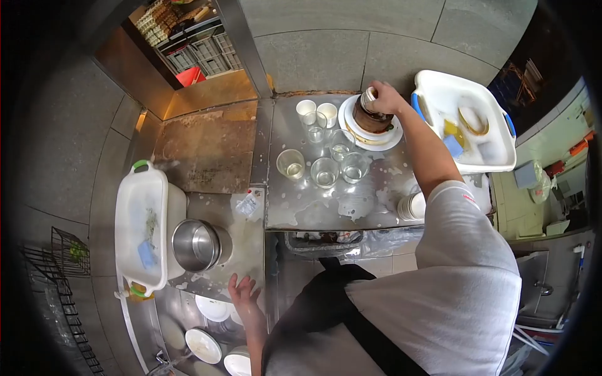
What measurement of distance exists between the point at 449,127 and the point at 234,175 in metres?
0.748

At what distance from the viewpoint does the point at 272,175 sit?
63.4 cm

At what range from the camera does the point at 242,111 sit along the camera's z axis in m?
0.707

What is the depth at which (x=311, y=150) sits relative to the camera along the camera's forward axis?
0.665 m

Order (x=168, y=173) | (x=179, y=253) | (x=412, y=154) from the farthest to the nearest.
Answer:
(x=168, y=173), (x=179, y=253), (x=412, y=154)

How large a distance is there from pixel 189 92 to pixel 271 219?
31.92 inches

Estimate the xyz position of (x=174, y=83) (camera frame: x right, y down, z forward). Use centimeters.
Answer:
(-75.0, -56.8, 80.4)

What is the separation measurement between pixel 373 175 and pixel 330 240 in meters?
0.457

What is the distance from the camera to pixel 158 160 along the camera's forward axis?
70.3 cm

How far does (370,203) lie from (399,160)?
0.599 ft

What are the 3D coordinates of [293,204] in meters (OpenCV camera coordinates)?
(-0.039, 0.067, 0.604)

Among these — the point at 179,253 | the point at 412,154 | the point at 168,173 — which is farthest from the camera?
the point at 168,173

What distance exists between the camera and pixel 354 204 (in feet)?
1.912

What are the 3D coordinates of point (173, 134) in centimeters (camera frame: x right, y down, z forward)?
(-61.9, -22.9, 73.0)

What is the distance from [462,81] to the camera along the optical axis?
1.557 feet

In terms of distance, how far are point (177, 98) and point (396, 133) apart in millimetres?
1065

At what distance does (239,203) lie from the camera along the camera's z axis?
2.056ft

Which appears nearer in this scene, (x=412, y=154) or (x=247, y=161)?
(x=412, y=154)

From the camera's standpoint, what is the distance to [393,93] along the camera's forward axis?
44.3 centimetres

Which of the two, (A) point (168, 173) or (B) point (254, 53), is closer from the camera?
(B) point (254, 53)

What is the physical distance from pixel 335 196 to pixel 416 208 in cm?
25.0

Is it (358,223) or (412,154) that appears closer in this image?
(412,154)

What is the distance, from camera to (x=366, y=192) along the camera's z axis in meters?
0.589
